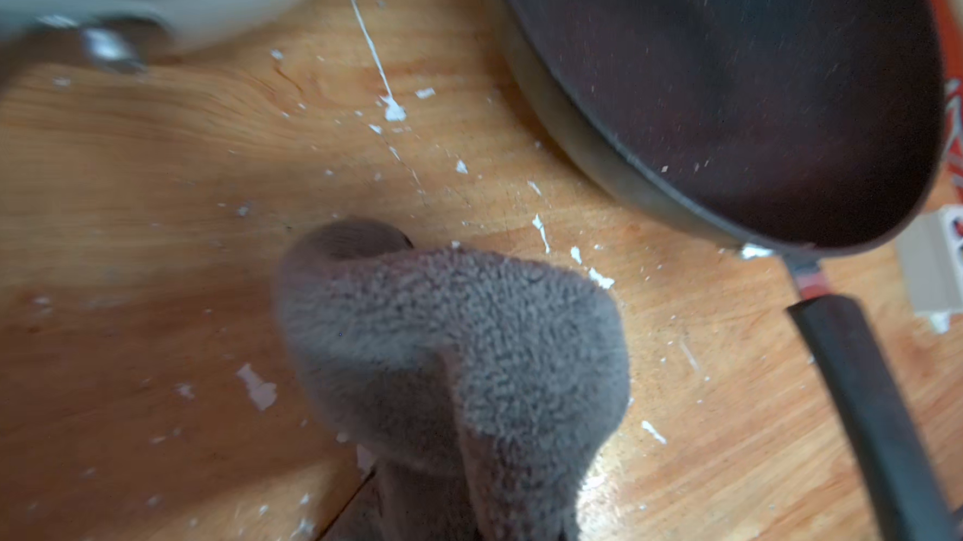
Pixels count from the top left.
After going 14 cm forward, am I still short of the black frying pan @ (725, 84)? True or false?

true

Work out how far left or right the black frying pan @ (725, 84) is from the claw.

right 15.8 cm

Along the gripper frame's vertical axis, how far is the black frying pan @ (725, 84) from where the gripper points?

up 9.1 cm

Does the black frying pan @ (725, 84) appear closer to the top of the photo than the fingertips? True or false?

true

